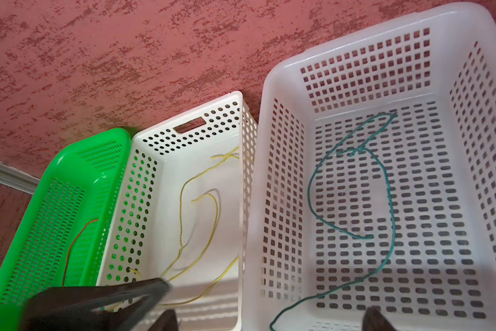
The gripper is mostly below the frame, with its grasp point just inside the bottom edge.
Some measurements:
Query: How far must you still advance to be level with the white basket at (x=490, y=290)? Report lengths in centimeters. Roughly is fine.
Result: ~13 centimeters
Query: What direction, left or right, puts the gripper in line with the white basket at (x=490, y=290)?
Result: Right
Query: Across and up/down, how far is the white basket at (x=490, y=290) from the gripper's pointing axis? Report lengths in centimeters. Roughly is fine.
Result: Right: 22 centimeters, then down: 13 centimeters
